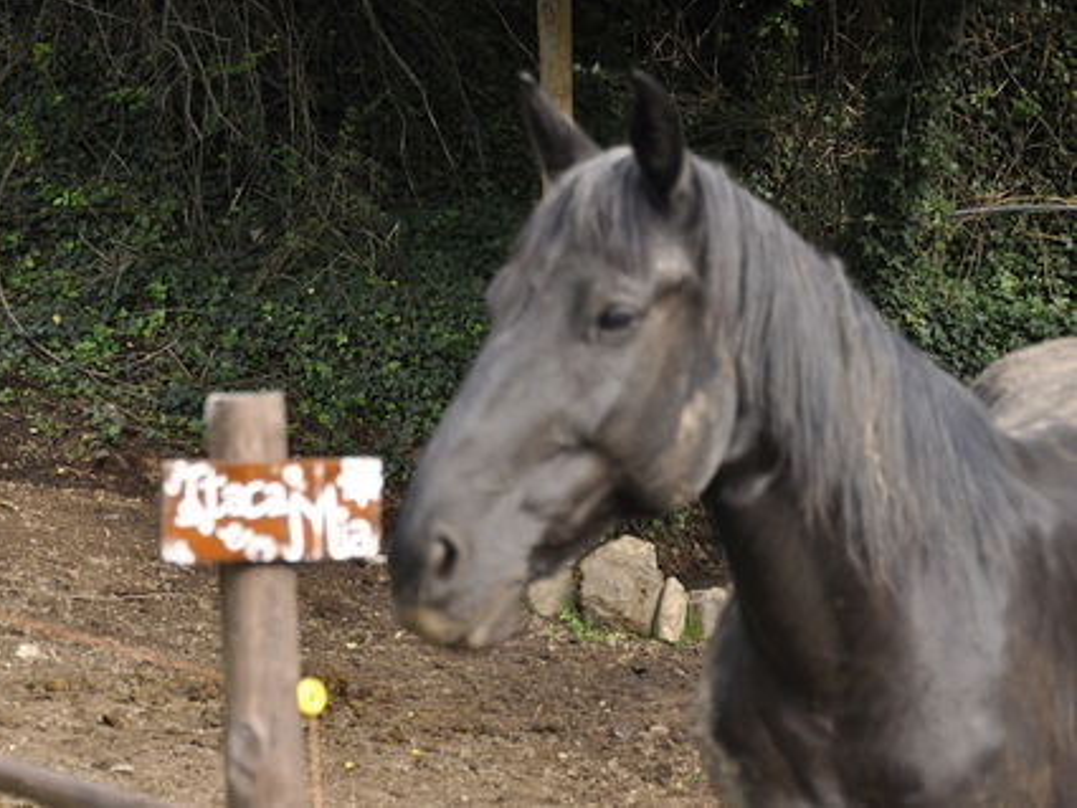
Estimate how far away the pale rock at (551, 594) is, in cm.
1357.9
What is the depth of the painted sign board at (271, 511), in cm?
429.6
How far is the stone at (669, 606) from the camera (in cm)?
1326.7
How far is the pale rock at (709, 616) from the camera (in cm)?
1337.2
